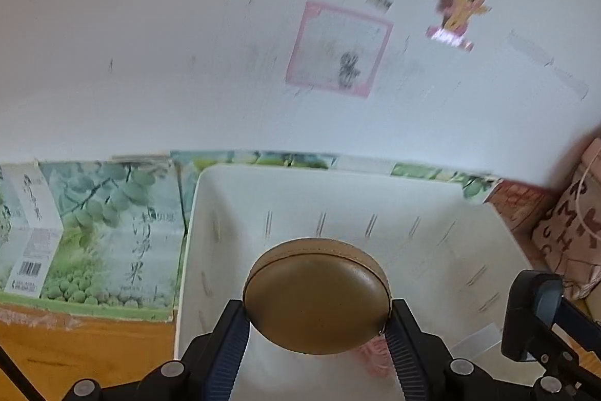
d(the white plastic bin seen at (442, 243), the round tan leather case seen at (316, 294)) - 332 mm
far object the white plastic bin vs the round tan leather case - the white plastic bin
true width of the round tan leather case - 51 mm
